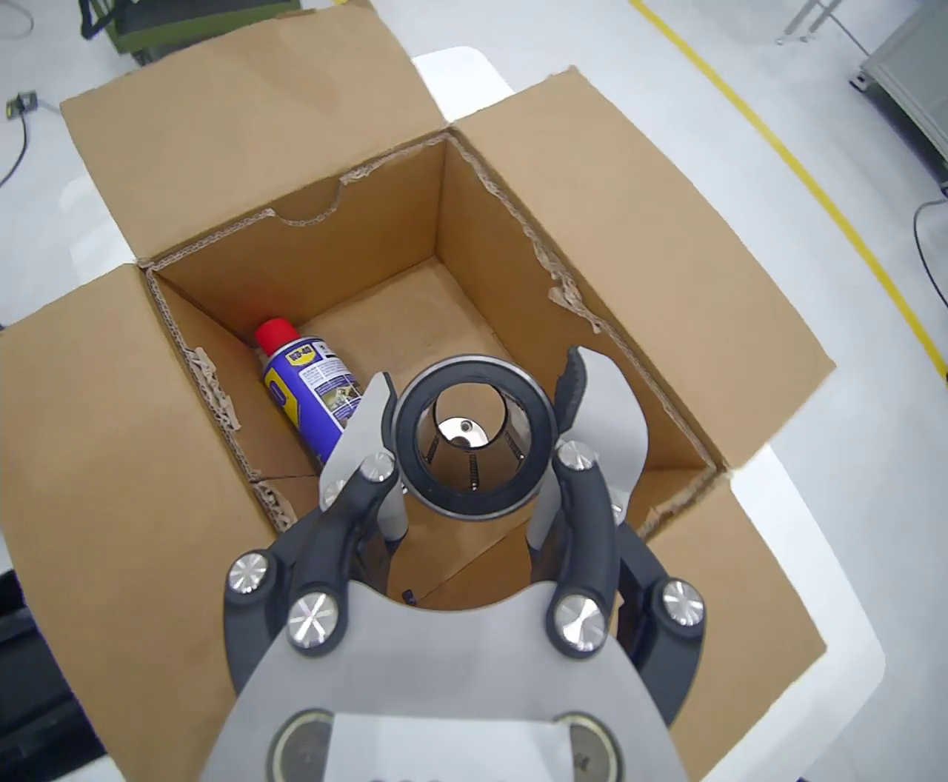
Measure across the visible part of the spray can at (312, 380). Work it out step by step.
Actual span: about 6.3 cm
Edge pixels: (278, 405), (341, 360)
Span in pixels = sqrt((341 - 278)^2 + (405 - 360)^2) = 77 px
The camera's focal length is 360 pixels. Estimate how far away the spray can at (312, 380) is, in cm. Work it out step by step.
Depth = focal length * actual span / span in pixels = 360 * 6.3 / 77 = 29.5 cm
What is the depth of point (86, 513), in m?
0.166
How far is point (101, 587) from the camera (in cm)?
15.8
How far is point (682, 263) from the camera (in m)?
0.241
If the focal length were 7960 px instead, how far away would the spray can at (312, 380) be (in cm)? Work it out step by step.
Depth = focal length * actual span / span in pixels = 7960 * 6.3 / 77 = 651.3 cm
